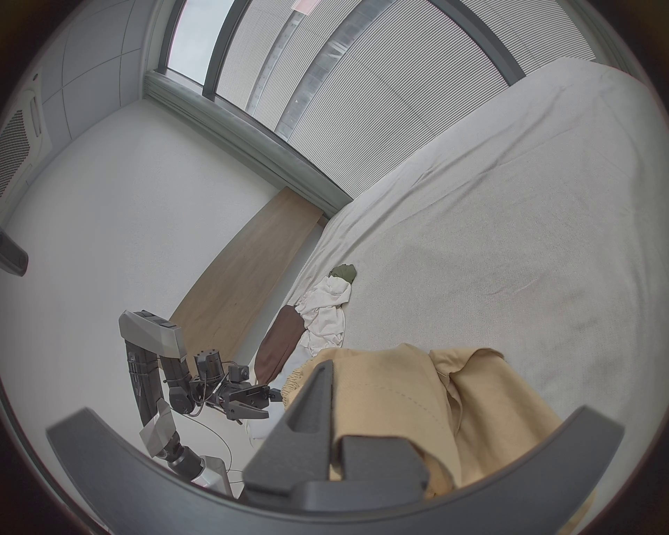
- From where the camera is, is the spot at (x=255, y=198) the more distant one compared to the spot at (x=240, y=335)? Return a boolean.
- true
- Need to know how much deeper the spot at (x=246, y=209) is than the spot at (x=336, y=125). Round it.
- 0.19m
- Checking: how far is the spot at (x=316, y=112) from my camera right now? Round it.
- 0.99m
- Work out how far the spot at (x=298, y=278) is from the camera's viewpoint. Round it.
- 1.06m
